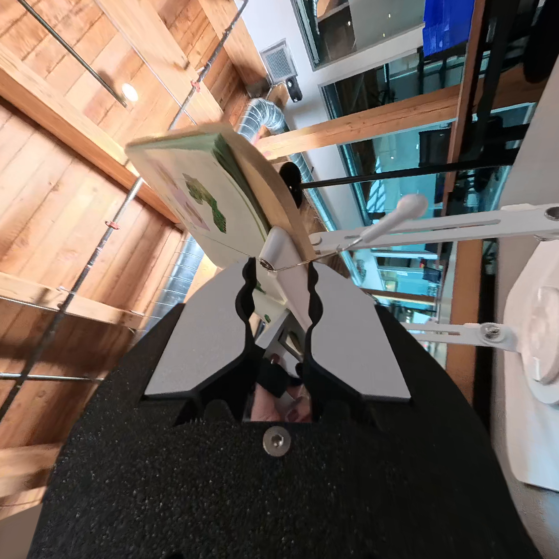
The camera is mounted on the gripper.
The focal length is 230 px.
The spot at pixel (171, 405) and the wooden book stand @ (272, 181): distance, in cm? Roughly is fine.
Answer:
11 cm
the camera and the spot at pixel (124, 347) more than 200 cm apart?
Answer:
Yes
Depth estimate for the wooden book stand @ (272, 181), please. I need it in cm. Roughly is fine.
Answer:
12 cm
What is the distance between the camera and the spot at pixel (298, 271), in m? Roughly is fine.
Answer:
0.17 m
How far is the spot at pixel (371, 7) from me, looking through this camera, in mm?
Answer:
2502 mm
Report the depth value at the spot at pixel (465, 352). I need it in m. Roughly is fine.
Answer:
0.32 m
